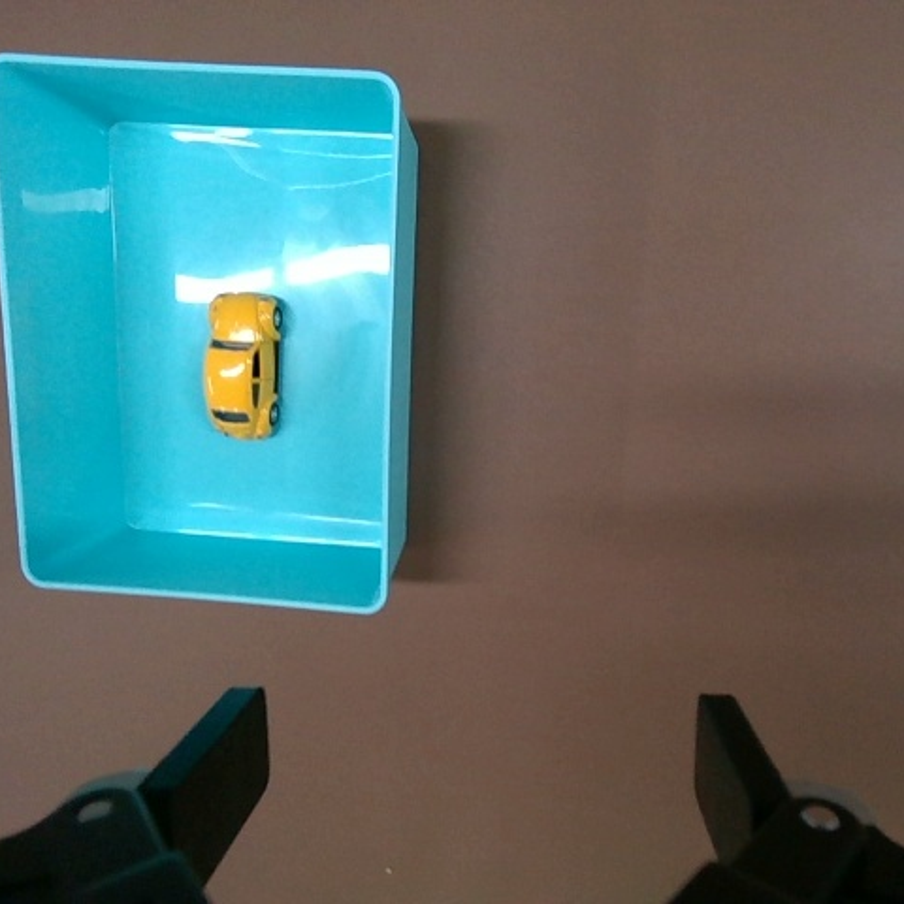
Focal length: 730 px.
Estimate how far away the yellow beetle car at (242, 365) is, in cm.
51.4
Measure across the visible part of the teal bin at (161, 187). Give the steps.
Physical size ≈ 32.0 cm
Opposite edges: (185, 596), (203, 65)
Apparent size = √((203 − 185)² + (596 − 65)²) = 531 px
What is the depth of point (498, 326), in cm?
52.2
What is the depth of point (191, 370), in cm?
53.7
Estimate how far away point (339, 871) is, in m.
0.612
